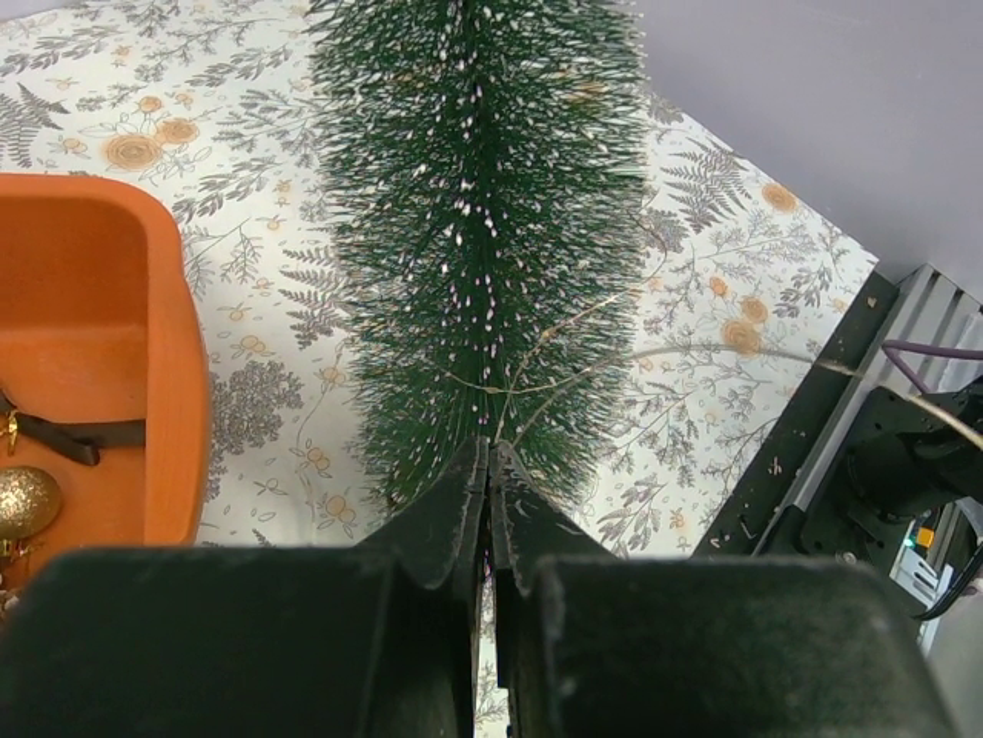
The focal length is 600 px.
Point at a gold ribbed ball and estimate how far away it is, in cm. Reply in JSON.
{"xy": [28, 491], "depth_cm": 30.5}
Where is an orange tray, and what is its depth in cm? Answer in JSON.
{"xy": [100, 339], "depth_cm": 38.3}
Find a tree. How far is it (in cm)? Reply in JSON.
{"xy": [483, 126], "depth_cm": 16.8}
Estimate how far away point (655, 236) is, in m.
0.569
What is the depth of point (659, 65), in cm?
69.9
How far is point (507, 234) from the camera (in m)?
0.189
